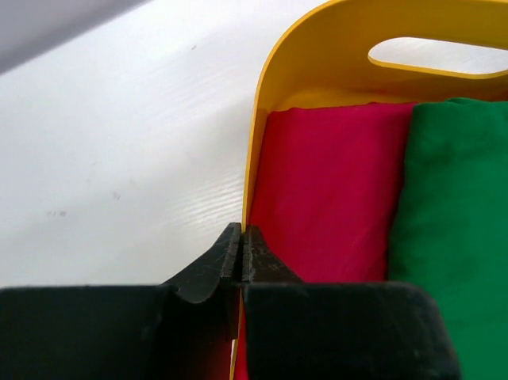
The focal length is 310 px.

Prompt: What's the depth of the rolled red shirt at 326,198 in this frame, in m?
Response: 0.180 m

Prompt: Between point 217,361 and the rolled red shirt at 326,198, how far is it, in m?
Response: 0.126 m

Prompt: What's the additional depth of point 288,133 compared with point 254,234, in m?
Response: 0.060 m

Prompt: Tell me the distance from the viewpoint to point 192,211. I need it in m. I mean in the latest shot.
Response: 0.263 m

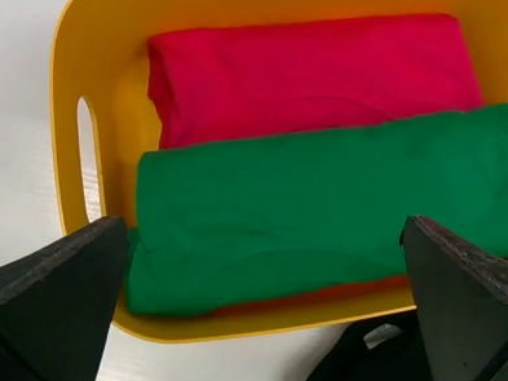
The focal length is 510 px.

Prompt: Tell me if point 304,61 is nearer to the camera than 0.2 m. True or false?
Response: false

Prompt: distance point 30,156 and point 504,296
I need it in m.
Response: 0.351 m

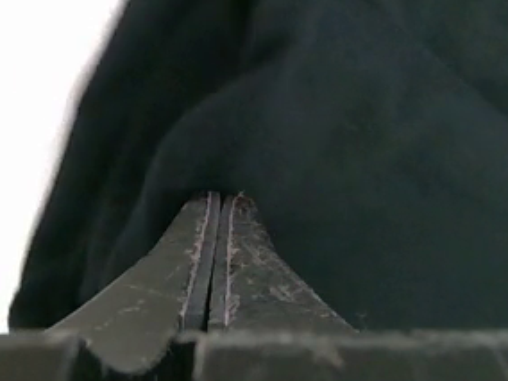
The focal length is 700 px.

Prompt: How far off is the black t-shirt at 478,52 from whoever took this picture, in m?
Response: 0.215 m

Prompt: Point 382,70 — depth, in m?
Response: 0.196 m

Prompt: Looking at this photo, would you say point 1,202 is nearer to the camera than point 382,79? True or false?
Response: true

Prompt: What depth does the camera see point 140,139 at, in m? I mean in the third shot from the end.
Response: 0.257 m

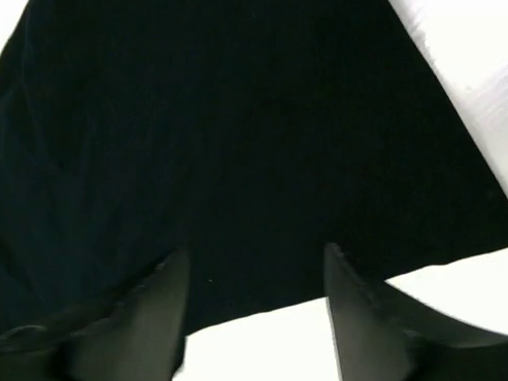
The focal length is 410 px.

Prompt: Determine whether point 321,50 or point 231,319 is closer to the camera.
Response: point 321,50

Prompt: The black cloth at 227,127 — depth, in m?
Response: 0.275 m

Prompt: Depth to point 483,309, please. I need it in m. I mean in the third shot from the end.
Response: 0.091 m

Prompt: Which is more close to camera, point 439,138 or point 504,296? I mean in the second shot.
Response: point 504,296

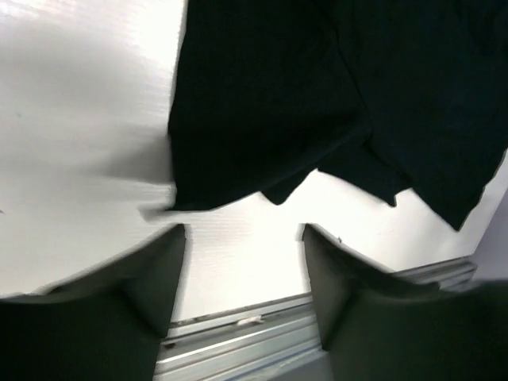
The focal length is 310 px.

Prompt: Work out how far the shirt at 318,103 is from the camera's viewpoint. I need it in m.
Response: 0.256 m

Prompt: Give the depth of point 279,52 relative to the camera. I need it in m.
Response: 0.221 m

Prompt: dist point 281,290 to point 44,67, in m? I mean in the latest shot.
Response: 0.287 m

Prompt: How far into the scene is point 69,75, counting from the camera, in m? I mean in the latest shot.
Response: 0.160 m

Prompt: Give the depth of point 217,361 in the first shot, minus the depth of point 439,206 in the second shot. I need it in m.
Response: -0.205 m

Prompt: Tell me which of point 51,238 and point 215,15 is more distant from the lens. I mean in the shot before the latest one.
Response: point 51,238

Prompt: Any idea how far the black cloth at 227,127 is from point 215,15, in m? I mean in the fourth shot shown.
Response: 0.069 m

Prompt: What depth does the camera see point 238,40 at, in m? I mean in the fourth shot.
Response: 0.253 m

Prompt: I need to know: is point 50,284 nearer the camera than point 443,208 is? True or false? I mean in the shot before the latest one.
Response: false

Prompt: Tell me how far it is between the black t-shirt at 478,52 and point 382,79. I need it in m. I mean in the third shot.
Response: 0.040 m

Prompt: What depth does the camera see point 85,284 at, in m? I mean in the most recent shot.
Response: 0.083 m

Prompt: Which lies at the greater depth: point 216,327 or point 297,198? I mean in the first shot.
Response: point 297,198

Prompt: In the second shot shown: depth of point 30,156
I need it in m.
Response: 0.368 m

